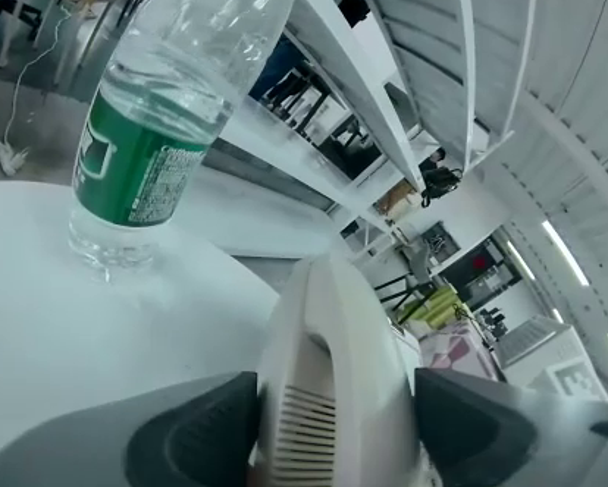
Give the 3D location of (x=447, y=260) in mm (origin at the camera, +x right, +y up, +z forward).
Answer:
(3259, -358, 4422)

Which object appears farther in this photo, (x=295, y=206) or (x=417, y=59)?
(x=295, y=206)

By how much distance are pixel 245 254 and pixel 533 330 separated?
48.14 inches

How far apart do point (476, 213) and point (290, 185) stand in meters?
4.613

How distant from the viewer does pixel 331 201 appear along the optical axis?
2153mm

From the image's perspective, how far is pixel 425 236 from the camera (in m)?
4.665

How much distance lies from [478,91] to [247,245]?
1.911 m

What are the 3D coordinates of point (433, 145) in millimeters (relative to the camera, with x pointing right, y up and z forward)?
(1156, 914, 1731)

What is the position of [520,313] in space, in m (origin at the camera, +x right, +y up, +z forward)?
(5.343, -1.689, 3.829)

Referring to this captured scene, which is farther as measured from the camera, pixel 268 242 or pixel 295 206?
pixel 295 206

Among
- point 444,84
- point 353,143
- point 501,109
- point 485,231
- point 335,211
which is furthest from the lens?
point 485,231

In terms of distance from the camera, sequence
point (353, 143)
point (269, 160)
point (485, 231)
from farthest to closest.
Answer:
point (485, 231) → point (353, 143) → point (269, 160)

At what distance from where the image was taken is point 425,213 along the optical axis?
15.282 feet

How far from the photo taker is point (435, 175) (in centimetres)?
149.9

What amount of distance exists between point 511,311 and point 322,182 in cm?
623.2

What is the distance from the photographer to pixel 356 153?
8.324ft

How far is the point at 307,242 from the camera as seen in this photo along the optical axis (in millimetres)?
1504

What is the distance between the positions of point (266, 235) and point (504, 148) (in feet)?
13.493

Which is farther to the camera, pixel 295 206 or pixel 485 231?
pixel 485 231

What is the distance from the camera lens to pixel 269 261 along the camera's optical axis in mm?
1379

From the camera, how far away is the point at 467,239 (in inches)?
164.96

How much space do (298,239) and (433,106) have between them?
1.275 metres

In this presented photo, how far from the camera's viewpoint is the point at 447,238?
4.415 meters
